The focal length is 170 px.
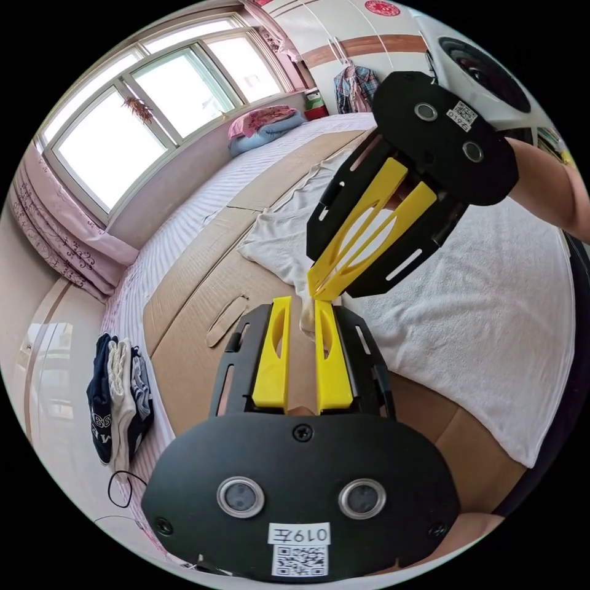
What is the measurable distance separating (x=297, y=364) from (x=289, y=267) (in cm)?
17.1

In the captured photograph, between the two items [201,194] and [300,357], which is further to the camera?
[201,194]

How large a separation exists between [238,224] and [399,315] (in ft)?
1.74

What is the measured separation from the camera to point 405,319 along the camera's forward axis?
20.4cm

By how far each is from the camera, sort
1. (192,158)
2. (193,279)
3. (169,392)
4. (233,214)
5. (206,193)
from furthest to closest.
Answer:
(192,158) → (206,193) → (233,214) → (193,279) → (169,392)

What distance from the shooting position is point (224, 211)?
0.65 meters

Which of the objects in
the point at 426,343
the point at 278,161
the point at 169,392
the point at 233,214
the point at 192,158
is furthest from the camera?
the point at 192,158

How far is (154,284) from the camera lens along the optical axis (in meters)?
0.69

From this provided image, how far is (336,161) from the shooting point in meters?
0.48

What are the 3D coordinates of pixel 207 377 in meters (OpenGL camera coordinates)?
(-0.176, -0.153, -0.294)

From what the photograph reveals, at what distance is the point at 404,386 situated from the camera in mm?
173

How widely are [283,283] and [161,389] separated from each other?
1.385ft

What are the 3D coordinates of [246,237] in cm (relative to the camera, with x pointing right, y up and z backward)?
(-13.5, 16.5, -43.7)

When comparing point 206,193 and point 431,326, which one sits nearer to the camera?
point 431,326

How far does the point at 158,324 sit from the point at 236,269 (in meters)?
0.35

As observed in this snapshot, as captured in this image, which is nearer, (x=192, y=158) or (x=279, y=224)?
(x=279, y=224)

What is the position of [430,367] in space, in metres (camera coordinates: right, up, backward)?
(0.162, -0.083, -0.165)

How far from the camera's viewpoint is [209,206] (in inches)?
33.95

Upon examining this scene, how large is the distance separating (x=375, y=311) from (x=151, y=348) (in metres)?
0.63

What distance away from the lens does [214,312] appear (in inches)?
14.56

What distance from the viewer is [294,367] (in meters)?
0.24

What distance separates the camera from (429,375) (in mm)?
161

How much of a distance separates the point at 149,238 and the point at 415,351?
86.49 inches
